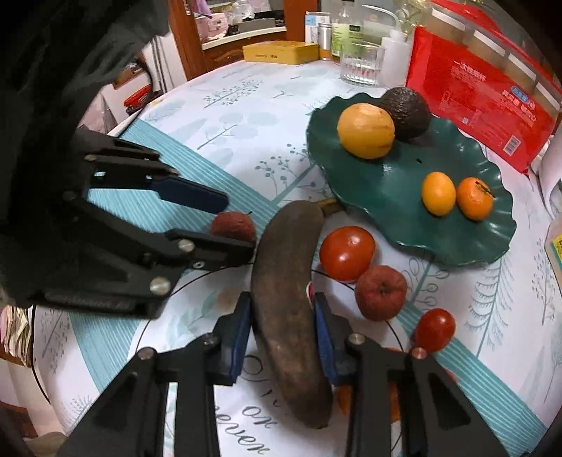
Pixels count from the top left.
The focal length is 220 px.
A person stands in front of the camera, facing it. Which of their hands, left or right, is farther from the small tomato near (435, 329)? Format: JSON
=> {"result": "right"}
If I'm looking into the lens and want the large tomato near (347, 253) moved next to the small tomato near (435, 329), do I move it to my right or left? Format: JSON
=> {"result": "left"}
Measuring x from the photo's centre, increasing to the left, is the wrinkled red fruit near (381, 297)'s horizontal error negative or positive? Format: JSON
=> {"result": "negative"}
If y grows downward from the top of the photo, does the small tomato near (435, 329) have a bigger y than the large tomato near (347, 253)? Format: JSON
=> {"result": "yes"}
